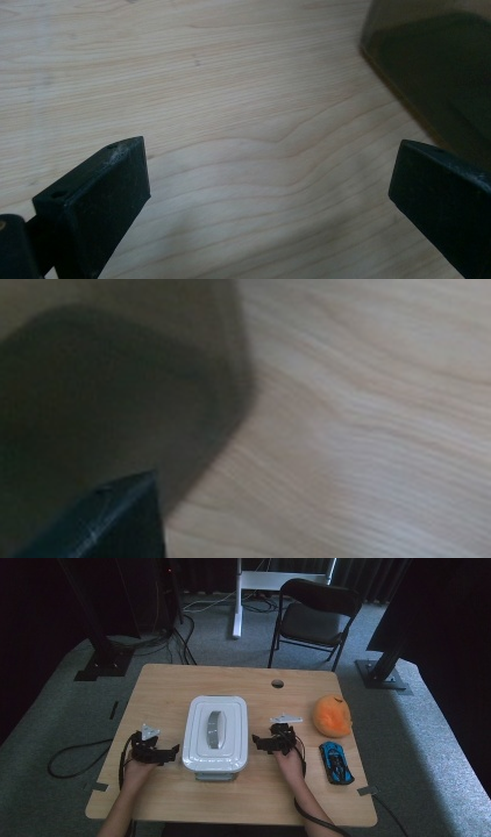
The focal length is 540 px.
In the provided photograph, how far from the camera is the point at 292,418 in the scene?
0.184 meters

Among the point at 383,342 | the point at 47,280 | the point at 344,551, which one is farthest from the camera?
the point at 47,280

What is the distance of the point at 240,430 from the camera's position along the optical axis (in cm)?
18.7

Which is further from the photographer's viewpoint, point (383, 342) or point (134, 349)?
point (134, 349)

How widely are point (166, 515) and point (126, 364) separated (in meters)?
0.074

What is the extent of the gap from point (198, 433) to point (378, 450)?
0.063 metres

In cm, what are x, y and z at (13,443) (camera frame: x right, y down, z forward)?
(-8.3, 1.0, 20.9)

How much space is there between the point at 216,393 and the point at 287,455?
40 mm

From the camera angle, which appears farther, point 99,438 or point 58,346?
point 58,346

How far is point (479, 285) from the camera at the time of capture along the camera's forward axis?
0.666ft

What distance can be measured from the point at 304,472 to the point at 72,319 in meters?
0.134

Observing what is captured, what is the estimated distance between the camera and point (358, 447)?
0.558 feet

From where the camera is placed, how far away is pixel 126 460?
191 millimetres

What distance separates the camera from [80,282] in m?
0.264

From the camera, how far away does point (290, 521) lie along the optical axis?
0.159 m

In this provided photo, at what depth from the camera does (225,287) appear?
0.238m

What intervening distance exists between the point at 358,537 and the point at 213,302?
0.125 meters

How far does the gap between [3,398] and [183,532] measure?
0.340 feet

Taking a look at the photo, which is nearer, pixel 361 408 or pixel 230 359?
pixel 361 408

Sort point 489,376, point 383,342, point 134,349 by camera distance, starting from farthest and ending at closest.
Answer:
point 134,349, point 383,342, point 489,376

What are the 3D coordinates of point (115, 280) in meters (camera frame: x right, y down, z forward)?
(-0.057, -0.061, 0.259)

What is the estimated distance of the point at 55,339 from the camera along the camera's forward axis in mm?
242

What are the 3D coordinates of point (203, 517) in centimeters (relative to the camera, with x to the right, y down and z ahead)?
(-1.3, 3.1, 16.8)
